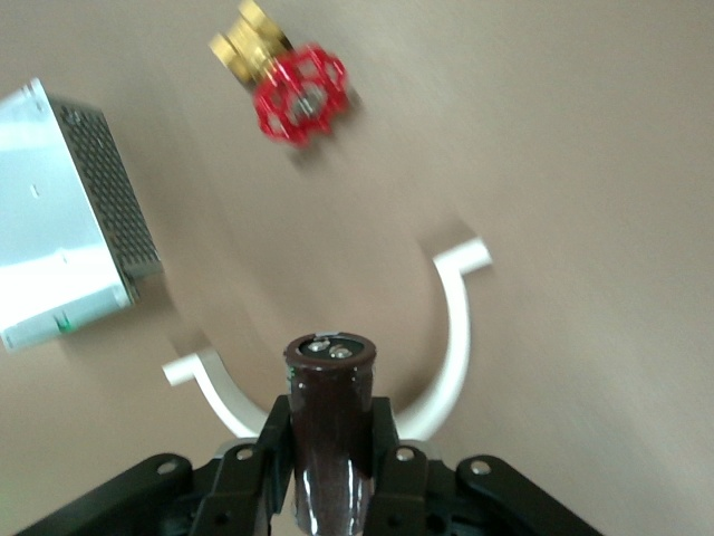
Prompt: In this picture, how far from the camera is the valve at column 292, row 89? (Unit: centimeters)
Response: Roughly 20.0 centimeters.

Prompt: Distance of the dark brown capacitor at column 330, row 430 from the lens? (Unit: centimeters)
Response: Roughly 13.2 centimeters.

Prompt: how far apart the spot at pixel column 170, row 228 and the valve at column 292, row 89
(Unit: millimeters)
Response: Roughly 126 millimeters.

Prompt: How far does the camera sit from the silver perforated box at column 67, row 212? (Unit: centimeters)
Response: Roughly 23.9 centimeters.

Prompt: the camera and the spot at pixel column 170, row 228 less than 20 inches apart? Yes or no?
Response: Yes.

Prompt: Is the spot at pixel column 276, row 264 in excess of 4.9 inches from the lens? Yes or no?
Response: Yes.

